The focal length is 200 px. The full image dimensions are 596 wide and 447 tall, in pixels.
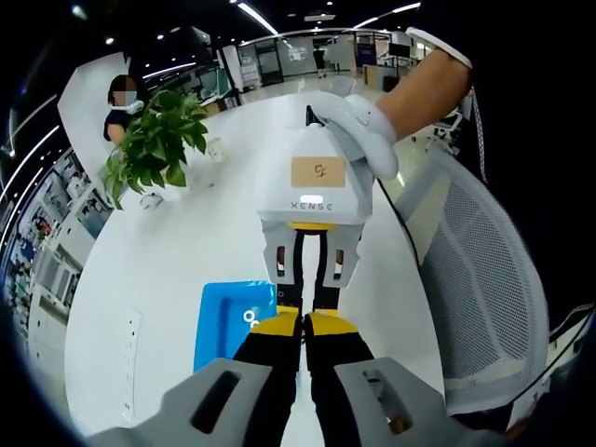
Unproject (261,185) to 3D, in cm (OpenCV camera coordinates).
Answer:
(-2.1, -1.9, 9.6)

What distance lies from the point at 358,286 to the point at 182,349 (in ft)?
1.096

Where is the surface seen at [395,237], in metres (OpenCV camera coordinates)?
(0.177, 0.023, 0.348)

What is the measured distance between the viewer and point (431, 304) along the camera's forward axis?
1.006 feet

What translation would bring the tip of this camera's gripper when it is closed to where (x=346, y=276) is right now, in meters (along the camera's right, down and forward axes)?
(0.034, -0.015, 0.046)

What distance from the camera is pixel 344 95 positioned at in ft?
2.752

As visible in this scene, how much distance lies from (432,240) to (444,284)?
0.094m

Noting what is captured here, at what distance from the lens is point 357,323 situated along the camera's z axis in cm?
25.9

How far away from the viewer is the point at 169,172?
43.8 cm

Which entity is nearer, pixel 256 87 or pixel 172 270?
pixel 172 270

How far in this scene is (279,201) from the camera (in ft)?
0.306

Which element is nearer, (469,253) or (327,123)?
(327,123)

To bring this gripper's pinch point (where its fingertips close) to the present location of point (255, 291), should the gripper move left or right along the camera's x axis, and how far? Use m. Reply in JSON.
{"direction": "left", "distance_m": 0.076}

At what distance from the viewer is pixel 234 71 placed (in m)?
4.196

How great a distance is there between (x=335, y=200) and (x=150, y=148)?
0.502 m

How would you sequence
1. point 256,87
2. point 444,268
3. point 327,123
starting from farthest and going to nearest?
1. point 256,87
2. point 444,268
3. point 327,123

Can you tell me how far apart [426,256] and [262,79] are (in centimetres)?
631.1

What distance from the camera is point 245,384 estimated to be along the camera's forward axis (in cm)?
4.4

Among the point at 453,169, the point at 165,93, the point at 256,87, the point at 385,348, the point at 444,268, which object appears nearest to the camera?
the point at 385,348

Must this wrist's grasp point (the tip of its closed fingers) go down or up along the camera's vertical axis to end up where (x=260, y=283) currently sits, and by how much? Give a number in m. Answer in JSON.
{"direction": "down", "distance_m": 0.026}

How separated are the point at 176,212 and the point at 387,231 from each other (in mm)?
574

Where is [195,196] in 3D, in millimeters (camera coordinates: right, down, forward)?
(-336, -87, 549)

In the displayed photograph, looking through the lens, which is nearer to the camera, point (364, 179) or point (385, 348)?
point (364, 179)

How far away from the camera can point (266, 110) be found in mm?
1075

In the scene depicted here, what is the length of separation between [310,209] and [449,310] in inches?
13.34

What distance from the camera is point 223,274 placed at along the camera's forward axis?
1.157 ft

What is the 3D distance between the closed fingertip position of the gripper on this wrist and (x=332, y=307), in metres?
0.055
